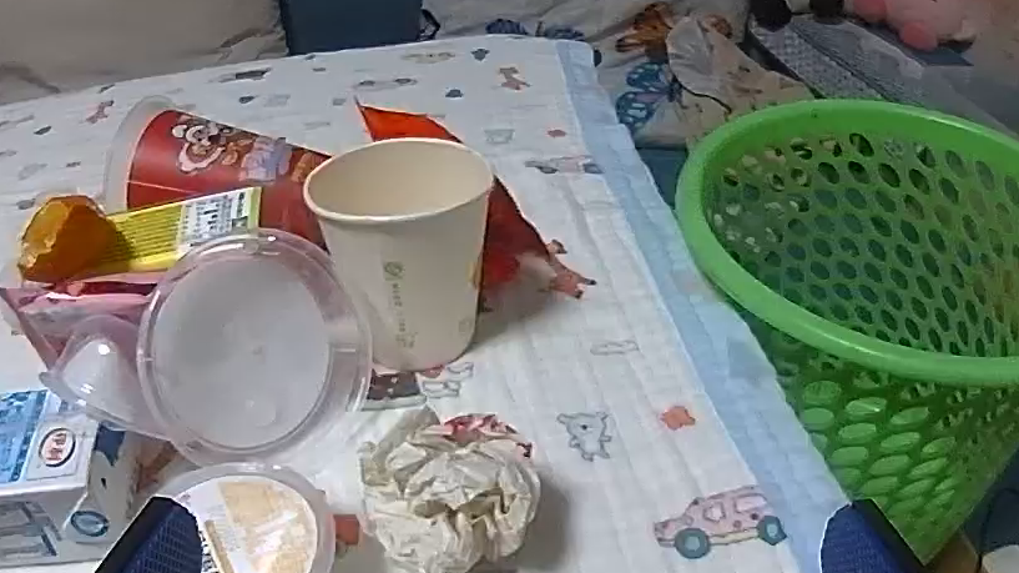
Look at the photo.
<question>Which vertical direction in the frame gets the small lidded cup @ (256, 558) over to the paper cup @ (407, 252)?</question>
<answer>Up.</answer>
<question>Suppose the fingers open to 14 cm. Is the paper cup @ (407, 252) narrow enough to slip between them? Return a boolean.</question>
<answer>True</answer>
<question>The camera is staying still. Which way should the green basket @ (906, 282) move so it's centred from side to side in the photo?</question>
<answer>Left.</answer>
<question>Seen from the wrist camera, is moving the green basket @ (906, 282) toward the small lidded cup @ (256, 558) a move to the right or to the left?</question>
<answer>Left.</answer>
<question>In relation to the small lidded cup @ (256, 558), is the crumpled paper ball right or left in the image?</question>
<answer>Right.</answer>
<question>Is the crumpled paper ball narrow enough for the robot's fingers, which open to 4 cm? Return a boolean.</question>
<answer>False</answer>
